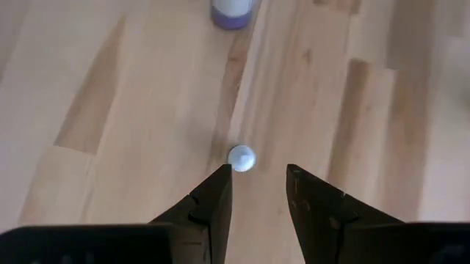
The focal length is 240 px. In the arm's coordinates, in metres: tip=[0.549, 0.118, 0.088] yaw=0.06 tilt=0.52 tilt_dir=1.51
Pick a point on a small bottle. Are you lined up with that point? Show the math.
Small bottle: at (232, 12)
Going straight down, the gripper lands at: (245, 172)
Offset right in the picture: about -0.012 m
Offset up in the picture: about 0.114 m
Picture right, in the arm's axes = (cos(yaw), sin(yaw)) = (cos(0.06), sin(0.06)) = (0.998, 0.060)
Picture up, in the arm's axes = (-sin(yaw), cos(yaw)) = (-0.060, 0.998)
Move = offset right * picture right + offset up * picture up = -0.012 * (0.998, 0.060) + 0.114 * (-0.060, 0.998) = (-0.019, 0.113) m
Goal = tip + move = (0.549, 0.118) + (-0.019, 0.113) = (0.530, 0.231) m
Distance to move = sqrt((-0.019)^2 + 0.113^2) = 0.115 m
Lined up (within 0.02 m)? 0.115 >= 0.02, so no
